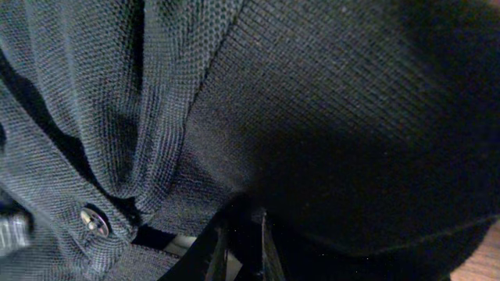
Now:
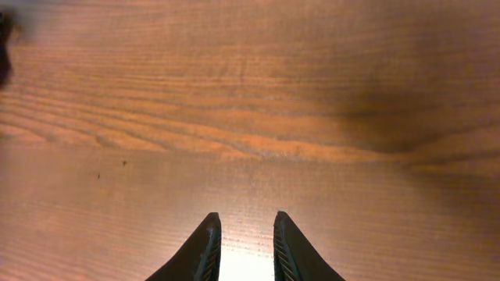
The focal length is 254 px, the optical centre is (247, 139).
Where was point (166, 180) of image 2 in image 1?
hidden
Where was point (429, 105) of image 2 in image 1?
out of view
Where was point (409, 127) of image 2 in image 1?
out of view
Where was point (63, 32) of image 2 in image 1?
out of view
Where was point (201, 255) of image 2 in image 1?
on the gripper
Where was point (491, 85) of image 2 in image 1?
out of view
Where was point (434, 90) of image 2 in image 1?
out of view
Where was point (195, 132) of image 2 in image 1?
hidden
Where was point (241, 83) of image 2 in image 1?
out of view
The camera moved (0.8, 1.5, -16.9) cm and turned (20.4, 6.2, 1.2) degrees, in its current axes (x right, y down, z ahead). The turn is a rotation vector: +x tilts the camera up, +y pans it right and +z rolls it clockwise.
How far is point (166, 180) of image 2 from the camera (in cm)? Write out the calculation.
Same point in image 1: hidden, so can't triangulate
Depth ≈ 27.9 cm
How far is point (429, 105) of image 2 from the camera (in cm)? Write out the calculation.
Same point in image 1: out of view, so can't triangulate
Depth ≈ 23.0 cm
